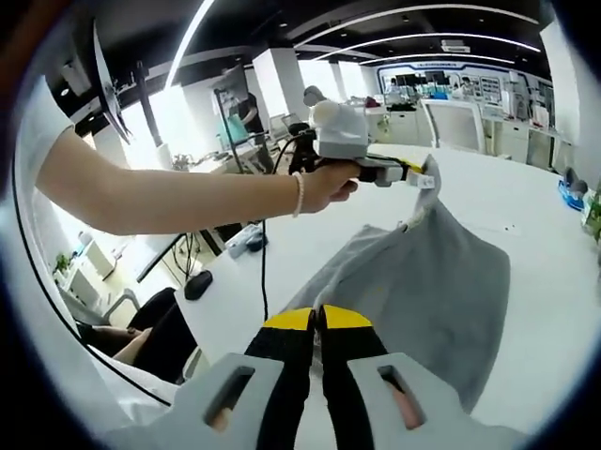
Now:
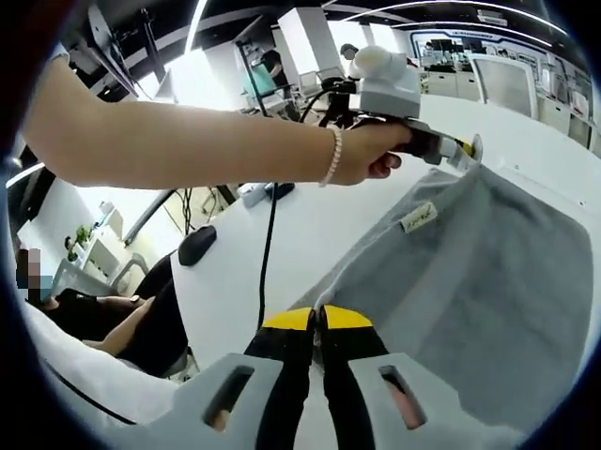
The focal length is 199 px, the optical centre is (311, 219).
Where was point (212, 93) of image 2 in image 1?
[188, 132]
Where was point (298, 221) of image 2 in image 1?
[271, 268]
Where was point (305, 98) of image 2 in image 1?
[275, 141]
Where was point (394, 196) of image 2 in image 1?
[335, 249]
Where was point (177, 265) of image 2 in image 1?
[183, 300]
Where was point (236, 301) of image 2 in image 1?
[234, 321]
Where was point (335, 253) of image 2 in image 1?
[295, 288]
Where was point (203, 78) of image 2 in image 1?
[180, 116]
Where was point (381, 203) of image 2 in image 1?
[325, 254]
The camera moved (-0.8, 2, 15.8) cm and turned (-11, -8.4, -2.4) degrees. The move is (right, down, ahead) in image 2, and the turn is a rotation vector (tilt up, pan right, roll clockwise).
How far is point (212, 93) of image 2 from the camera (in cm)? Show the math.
Match in image 1: (188, 132)
Lens distortion: too large to triangulate
Estimated depth ≈ 334.9 cm
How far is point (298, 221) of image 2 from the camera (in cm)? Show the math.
Match in image 1: (271, 268)
Lens distortion: small
Without the rotation = (271, 268) rotated by (11, 8.4, 2.4) degrees = (300, 227)
Shift in y = 227 − 221 = 6 px, too small to triangulate
Estimated depth ≈ 31.2 cm
